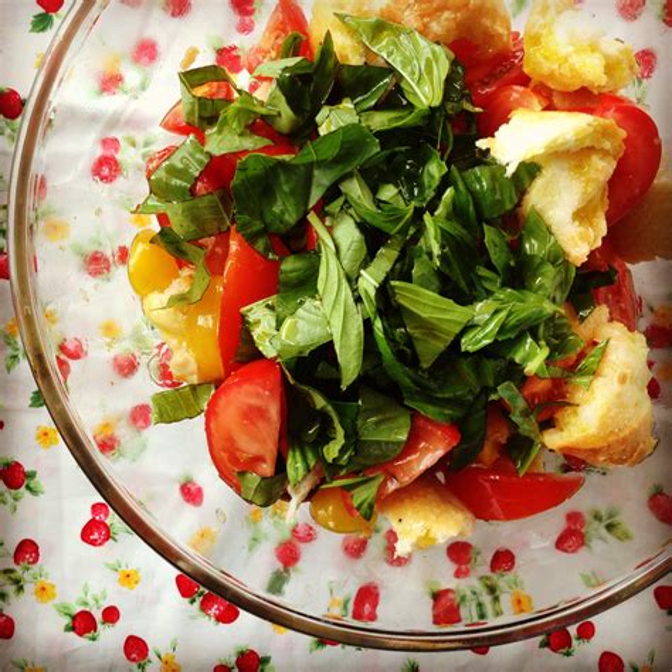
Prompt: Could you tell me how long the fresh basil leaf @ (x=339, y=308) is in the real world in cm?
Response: about 6 centimetres

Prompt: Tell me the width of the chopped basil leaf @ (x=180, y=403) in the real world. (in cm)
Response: about 1 centimetre

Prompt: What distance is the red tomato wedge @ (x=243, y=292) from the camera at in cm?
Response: about 50 centimetres

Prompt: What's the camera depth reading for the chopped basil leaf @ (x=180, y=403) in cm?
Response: about 53 centimetres

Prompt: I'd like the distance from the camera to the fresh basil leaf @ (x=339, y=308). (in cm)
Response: about 48 centimetres

